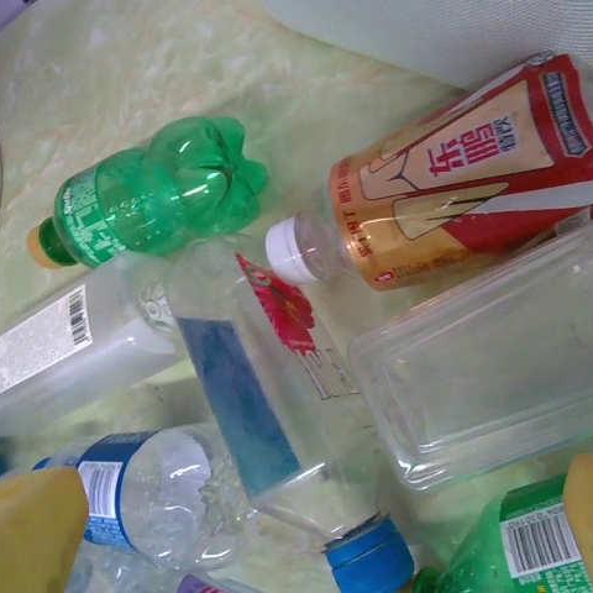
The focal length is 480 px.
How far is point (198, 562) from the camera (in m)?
0.207
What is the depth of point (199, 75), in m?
0.309
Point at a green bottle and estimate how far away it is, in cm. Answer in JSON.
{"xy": [169, 192], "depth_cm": 23.0}
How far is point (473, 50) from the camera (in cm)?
18.7
